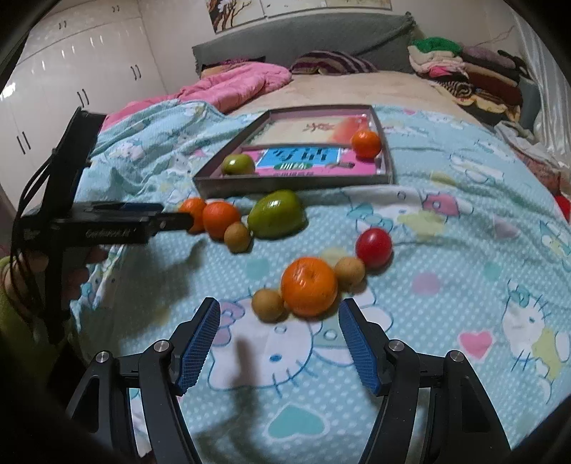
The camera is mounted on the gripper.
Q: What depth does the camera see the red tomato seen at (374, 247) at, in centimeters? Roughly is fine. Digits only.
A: 15
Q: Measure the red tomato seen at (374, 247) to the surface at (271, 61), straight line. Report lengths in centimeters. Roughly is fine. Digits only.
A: 220
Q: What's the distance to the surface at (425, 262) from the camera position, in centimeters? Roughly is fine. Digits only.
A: 14
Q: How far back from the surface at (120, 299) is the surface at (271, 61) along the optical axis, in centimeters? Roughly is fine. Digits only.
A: 135
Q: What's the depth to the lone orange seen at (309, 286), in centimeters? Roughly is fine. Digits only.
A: 14
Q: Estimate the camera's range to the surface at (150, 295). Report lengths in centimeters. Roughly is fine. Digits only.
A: 17
